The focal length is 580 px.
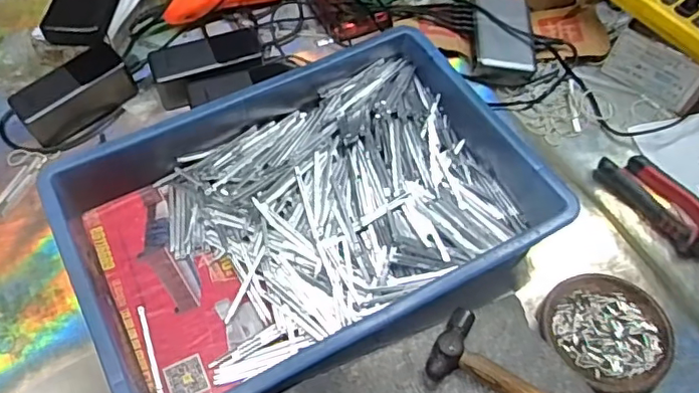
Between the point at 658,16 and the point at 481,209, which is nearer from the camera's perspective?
the point at 481,209

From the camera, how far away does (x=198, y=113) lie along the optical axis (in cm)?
60.3

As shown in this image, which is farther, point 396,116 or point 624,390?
point 396,116

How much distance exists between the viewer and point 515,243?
1.711 feet

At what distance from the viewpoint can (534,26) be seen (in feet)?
2.571

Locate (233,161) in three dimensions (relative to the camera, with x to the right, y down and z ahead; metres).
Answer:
(-0.124, -0.037, 0.608)

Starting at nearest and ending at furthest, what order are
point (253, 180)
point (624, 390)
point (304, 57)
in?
point (624, 390) → point (253, 180) → point (304, 57)

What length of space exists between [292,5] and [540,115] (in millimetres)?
347

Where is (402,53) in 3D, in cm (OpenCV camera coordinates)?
(6.0, -16.3, 67.3)

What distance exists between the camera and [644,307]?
0.562 metres

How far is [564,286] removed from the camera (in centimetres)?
56.8

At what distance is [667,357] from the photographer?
21.00 inches

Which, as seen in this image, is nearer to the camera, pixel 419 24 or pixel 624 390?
pixel 624 390

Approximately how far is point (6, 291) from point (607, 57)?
739 mm

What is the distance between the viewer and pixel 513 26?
754mm

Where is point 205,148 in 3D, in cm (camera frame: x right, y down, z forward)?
(-15.7, -5.2, 61.9)

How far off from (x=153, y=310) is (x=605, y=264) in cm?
44.9

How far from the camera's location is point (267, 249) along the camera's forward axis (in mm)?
557

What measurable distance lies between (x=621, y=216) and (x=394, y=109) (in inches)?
10.60

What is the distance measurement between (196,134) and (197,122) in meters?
0.013

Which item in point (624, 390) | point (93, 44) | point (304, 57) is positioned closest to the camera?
point (624, 390)

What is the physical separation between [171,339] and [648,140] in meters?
0.576

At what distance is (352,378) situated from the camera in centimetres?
46.7
